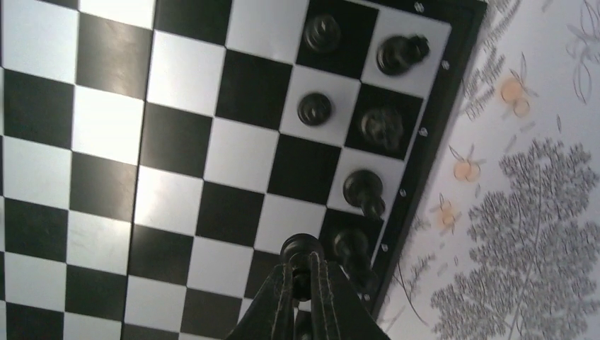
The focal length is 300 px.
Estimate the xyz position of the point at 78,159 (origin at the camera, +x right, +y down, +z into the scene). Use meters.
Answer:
(-0.109, -0.007, 0.147)

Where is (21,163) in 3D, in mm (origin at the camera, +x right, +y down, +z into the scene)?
(-137, -5, 147)

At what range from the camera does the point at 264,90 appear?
0.14m

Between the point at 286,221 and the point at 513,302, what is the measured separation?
157 mm

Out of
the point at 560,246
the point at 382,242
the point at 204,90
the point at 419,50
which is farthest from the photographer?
the point at 560,246

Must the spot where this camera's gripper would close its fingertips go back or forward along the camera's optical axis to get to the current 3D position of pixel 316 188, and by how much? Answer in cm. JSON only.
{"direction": "forward", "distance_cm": 5.7}

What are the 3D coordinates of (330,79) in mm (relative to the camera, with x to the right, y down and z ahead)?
(14, -43, 139)

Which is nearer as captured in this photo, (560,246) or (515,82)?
(515,82)

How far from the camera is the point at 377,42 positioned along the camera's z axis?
0.445ft

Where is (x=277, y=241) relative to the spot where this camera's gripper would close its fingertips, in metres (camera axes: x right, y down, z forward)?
(-0.014, 0.002, 0.064)

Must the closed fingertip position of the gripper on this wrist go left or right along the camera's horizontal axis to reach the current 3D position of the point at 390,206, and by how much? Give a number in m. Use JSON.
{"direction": "right", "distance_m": 0.044}

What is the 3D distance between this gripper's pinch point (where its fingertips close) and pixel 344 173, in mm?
68

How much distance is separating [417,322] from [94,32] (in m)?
0.24

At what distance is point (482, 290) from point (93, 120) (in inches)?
9.36

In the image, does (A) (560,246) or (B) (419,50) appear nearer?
(B) (419,50)

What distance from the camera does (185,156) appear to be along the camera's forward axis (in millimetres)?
147

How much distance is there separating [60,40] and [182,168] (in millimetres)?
76

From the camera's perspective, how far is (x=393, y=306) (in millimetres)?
191

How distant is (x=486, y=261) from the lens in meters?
0.18

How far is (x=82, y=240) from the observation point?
0.16m

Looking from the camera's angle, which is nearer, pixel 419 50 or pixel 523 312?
pixel 419 50

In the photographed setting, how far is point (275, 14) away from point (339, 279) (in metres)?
0.11

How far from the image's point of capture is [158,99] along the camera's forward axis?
14.0 centimetres

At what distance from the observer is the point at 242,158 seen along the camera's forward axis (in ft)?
0.48

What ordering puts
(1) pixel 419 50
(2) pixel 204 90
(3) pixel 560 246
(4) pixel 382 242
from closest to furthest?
(1) pixel 419 50, (2) pixel 204 90, (4) pixel 382 242, (3) pixel 560 246

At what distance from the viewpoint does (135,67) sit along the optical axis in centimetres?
13.7

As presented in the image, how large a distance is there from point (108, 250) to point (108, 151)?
2.13 inches
